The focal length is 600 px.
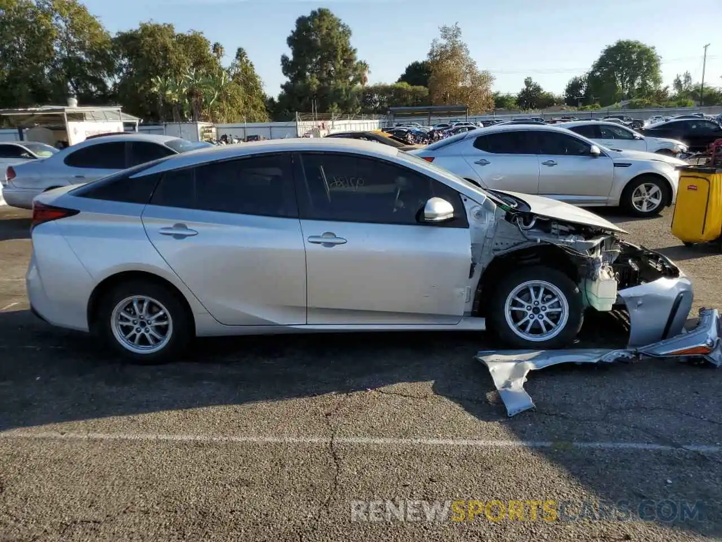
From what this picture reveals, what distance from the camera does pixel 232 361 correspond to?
481cm

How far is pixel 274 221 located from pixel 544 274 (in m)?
2.09

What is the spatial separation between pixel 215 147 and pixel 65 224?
1.33 meters

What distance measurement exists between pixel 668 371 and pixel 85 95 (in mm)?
61870

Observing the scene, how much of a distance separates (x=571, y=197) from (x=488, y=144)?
173 centimetres

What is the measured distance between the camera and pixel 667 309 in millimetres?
4621

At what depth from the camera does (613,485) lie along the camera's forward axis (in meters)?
3.08

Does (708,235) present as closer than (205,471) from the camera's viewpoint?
No

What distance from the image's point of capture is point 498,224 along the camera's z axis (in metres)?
4.62

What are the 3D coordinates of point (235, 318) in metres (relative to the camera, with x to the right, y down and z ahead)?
(-0.96, 0.36, 4.56)

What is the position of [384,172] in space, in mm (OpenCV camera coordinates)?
(181, -761, 4617)

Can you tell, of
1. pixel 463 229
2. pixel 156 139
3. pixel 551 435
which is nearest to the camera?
pixel 551 435

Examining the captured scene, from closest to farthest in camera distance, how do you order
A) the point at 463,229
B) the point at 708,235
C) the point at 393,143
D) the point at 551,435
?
the point at 551,435, the point at 463,229, the point at 708,235, the point at 393,143

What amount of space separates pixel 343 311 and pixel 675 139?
25.4 meters

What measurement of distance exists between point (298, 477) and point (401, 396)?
1136 mm

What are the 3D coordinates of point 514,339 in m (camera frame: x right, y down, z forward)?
(1.19, 0.53, 4.64)

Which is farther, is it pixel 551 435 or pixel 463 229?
pixel 463 229

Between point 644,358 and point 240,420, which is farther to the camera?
point 644,358

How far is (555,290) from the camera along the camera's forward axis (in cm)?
457

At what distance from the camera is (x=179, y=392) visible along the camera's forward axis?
4254 mm

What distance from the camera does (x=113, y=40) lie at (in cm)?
5684

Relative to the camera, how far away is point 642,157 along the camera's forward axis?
10609 mm

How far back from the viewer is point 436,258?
14.6 ft
